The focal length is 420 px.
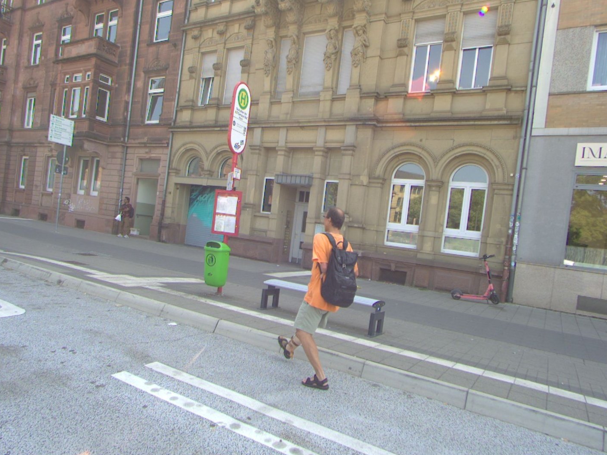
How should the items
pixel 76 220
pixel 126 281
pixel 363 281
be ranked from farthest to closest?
pixel 76 220 > pixel 126 281 > pixel 363 281

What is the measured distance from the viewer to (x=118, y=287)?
6650 millimetres

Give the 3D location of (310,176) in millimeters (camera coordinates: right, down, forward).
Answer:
(232, -1675, 14424)

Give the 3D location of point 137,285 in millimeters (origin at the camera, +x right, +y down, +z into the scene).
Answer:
(-2872, 960, 7213)

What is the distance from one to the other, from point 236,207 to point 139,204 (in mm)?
14252

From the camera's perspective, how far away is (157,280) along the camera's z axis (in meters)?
8.17

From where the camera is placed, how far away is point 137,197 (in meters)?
19.7

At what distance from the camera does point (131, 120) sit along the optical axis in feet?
64.9

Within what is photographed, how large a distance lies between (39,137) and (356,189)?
2002cm

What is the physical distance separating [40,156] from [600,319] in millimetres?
26385

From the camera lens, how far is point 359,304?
149 inches

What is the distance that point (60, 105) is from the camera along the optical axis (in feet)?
67.8

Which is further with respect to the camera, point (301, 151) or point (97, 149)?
point (97, 149)

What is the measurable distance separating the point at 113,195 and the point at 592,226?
64.8 feet

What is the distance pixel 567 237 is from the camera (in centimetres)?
1095

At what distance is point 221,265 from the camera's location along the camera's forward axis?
22.9 ft

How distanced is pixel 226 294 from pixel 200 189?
462 inches

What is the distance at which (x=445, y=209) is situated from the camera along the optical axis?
1275 centimetres

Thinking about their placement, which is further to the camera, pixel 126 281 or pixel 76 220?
pixel 76 220

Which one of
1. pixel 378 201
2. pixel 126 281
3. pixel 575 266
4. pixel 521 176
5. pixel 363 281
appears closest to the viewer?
pixel 363 281

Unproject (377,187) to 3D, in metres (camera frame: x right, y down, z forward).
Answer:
(2.34, -1.22, 13.52)

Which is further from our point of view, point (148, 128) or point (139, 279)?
point (148, 128)

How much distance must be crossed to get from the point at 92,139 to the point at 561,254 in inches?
741
